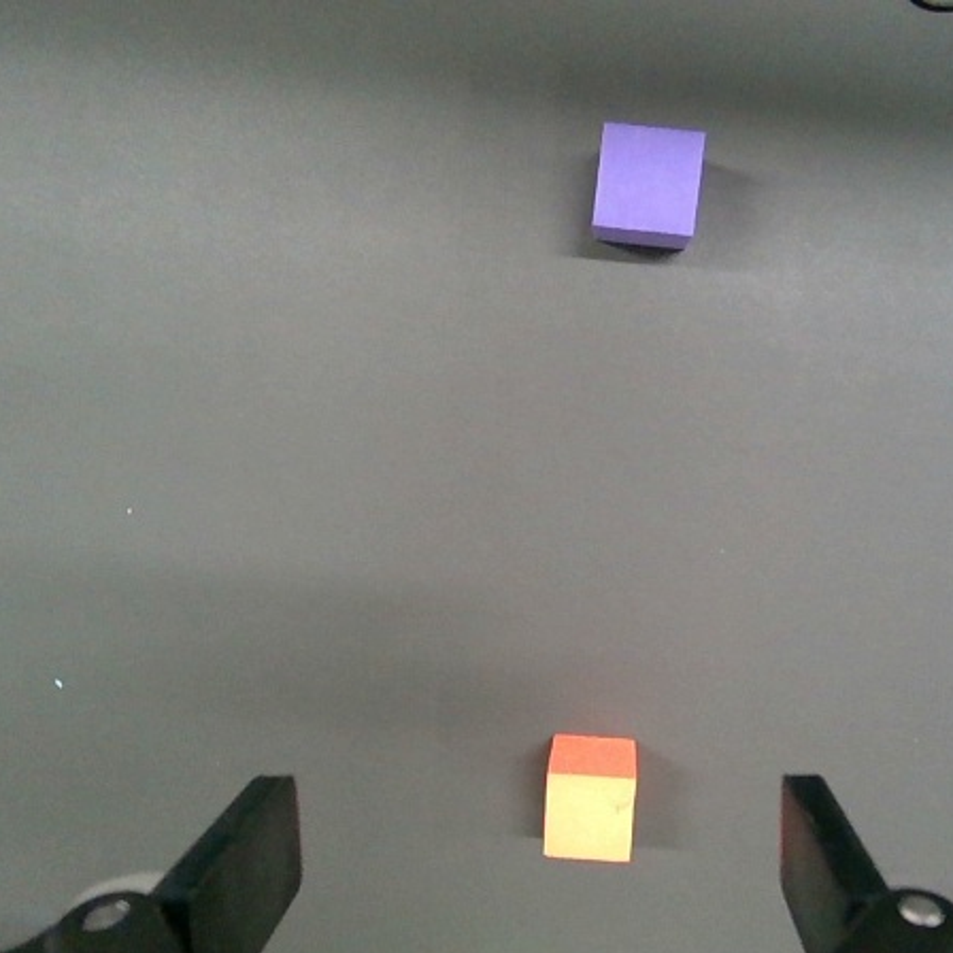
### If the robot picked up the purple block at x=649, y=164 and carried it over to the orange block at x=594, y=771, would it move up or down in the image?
down

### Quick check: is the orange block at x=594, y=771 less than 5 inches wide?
yes

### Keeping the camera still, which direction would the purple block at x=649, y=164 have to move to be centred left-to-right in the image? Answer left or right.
left

